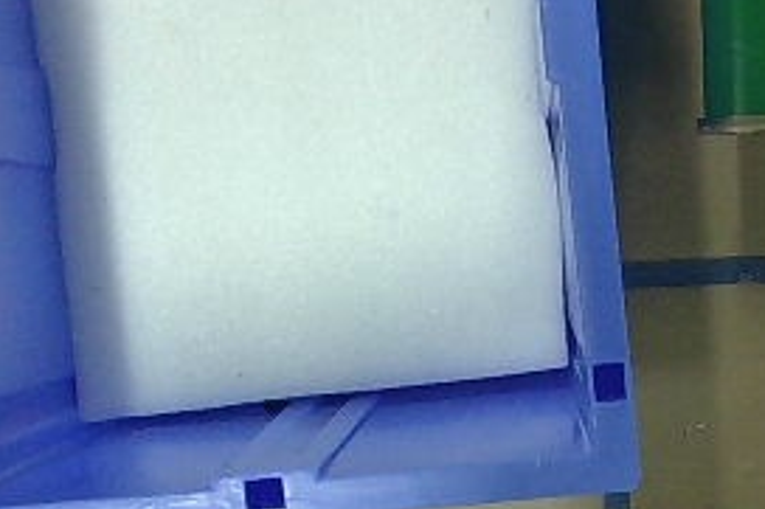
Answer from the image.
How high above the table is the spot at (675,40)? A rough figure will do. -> roughly 0 inches
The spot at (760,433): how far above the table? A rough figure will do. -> roughly 0 inches
